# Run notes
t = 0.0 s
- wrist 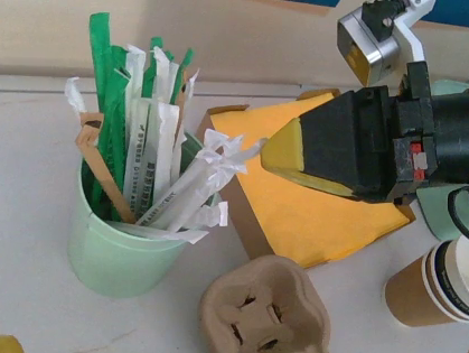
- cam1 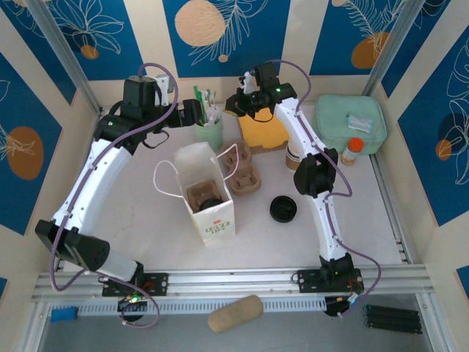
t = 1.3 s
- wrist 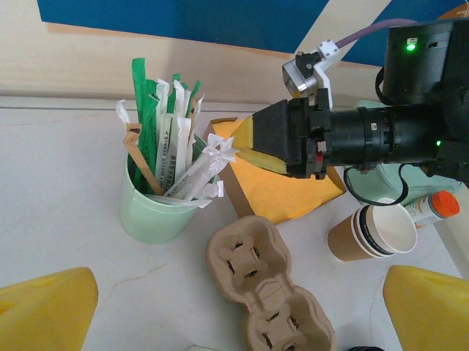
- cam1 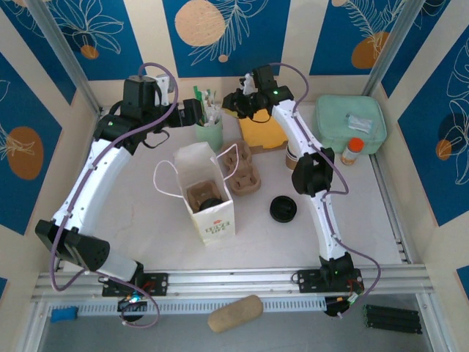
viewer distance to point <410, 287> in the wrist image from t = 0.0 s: 19 inches
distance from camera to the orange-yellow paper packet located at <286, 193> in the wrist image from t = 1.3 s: 20 inches
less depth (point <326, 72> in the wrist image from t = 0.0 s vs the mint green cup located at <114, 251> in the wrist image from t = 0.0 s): The mint green cup located at <114, 251> in the wrist image from t = 0.0 s
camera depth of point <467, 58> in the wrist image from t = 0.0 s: 30 inches
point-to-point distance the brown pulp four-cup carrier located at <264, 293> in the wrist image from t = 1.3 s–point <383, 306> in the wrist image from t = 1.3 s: 12 inches
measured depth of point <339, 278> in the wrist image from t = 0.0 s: 21 inches
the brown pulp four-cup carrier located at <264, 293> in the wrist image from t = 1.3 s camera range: 15 inches
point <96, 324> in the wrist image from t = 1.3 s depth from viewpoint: 14 inches
